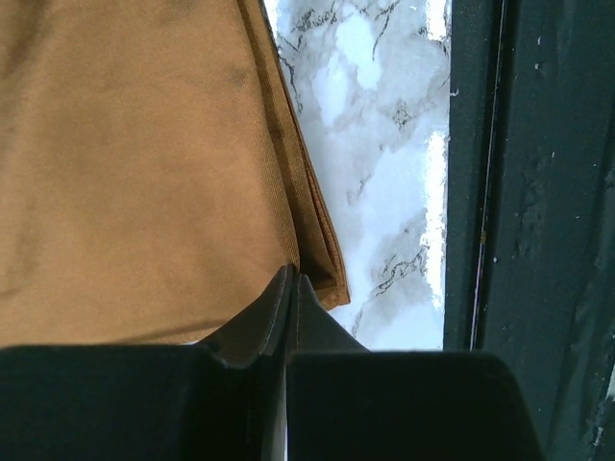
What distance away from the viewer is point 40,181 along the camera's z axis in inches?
6.67

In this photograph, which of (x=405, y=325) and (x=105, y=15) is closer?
(x=105, y=15)

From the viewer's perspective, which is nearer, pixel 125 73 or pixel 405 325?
pixel 125 73

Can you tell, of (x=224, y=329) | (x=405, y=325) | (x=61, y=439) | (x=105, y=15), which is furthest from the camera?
(x=405, y=325)

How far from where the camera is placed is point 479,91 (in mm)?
149

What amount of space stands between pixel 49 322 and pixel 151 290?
0.060 m

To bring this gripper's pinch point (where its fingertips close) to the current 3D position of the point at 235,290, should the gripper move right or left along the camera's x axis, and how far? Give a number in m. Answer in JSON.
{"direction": "left", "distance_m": 0.029}

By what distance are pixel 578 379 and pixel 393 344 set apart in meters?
0.092

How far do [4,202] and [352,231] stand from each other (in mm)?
162

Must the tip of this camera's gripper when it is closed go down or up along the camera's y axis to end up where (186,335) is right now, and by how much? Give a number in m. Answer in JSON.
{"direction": "down", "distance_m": 0.032}

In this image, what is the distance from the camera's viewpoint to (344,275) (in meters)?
0.177

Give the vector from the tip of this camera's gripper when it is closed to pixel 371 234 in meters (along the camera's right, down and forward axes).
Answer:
(0.034, -0.019, 0.023)

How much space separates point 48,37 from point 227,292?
128 millimetres

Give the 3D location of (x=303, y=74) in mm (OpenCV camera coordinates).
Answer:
(-3, -65, 152)

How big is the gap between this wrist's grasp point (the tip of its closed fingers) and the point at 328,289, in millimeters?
33

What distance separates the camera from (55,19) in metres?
0.147

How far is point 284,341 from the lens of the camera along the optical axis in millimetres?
84

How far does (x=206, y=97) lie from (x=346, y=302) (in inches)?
4.38

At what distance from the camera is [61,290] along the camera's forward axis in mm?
187

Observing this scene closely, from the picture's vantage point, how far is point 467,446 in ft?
0.093

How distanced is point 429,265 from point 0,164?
0.199m

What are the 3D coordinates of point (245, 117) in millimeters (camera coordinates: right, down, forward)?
(-26, -48, 154)

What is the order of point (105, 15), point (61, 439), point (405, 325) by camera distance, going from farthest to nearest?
point (405, 325), point (105, 15), point (61, 439)

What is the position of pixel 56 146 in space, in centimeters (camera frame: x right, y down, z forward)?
(-11.2, -3.9, 16.4)

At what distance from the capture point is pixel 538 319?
177mm

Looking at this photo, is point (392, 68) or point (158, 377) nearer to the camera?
point (158, 377)

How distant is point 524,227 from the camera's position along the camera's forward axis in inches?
6.47
